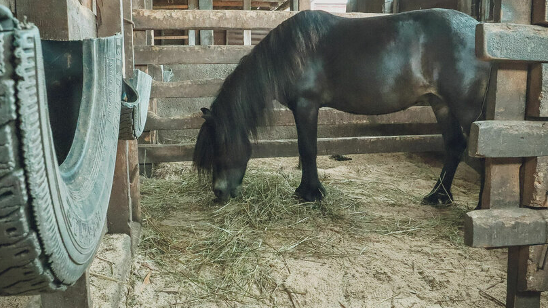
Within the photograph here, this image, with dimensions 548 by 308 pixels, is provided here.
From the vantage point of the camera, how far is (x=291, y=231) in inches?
99.4

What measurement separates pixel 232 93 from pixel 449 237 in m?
1.77

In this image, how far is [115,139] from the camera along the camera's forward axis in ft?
2.99

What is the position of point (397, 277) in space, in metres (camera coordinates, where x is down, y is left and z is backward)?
(0.60, -0.59, -1.94)

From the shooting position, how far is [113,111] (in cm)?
90

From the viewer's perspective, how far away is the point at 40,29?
925 mm

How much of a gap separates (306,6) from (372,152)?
5.16ft

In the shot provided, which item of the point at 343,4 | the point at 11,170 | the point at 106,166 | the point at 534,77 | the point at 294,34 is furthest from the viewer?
the point at 343,4

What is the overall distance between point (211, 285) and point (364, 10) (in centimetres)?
671

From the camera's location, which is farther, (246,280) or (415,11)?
(415,11)

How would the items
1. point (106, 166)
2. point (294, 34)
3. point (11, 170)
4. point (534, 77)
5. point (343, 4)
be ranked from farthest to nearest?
point (343, 4), point (294, 34), point (534, 77), point (106, 166), point (11, 170)

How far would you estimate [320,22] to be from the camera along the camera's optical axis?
118 inches

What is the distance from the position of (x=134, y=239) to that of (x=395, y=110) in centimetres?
224

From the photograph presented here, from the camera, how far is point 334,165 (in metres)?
4.68

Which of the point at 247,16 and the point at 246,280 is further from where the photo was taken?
the point at 247,16

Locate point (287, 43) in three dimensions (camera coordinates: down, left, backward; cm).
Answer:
(-84, -10, -293)

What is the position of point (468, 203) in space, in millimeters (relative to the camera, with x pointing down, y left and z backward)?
(396, -1540, -3228)

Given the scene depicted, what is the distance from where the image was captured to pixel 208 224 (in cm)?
250

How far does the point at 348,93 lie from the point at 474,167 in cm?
158

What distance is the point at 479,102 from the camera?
9.51ft

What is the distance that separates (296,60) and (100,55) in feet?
7.24

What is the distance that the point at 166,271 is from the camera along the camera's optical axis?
1838mm
